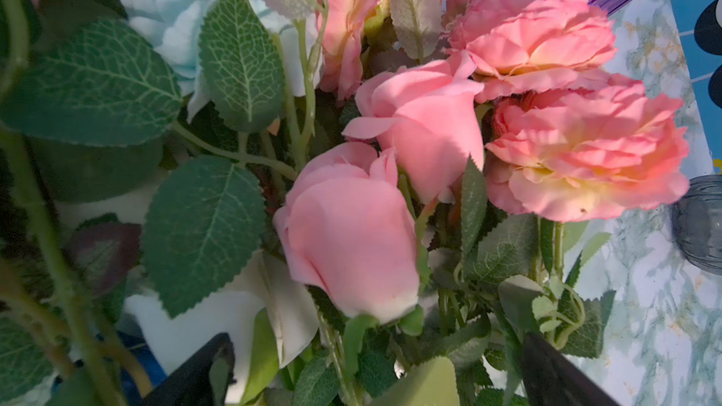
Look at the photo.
Query: How far forward is the green stem @ [250, 159], measured from the fingertips along where the gripper points? Roughly is fine. Say it as you would aloud.
Result: Thirty-two millimetres.
Query: How far must the fingertips go to be at the blue vase @ [716, 208]? Roughly is fine. Say it as you would aloud.
Result: Four hundred twenty-one millimetres.
Query: Gripper needs to face the green stem @ [250, 159]. What's the shift across and up/down? Roughly is fine. Say it as you would aloud.
Result: Left by forty-two millimetres; up by forty-nine millimetres.
